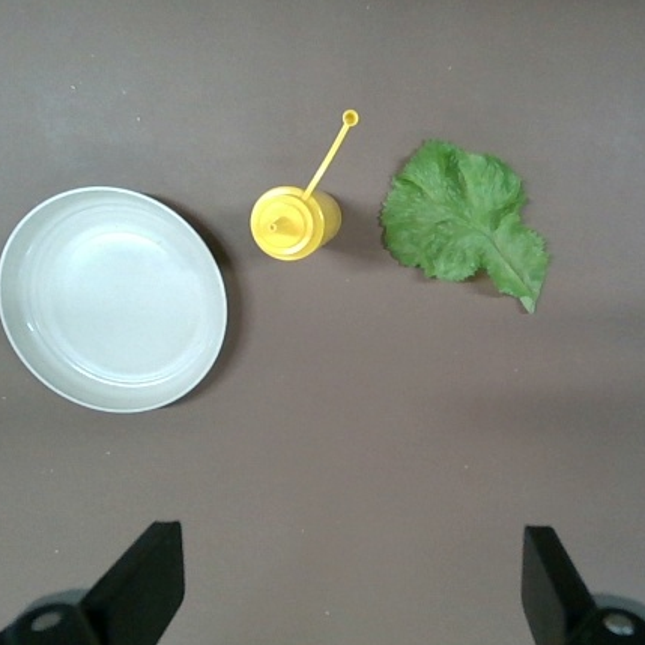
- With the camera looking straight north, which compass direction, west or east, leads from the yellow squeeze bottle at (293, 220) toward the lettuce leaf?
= east
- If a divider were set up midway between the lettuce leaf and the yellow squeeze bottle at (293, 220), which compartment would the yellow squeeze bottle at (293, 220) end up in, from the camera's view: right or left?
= left
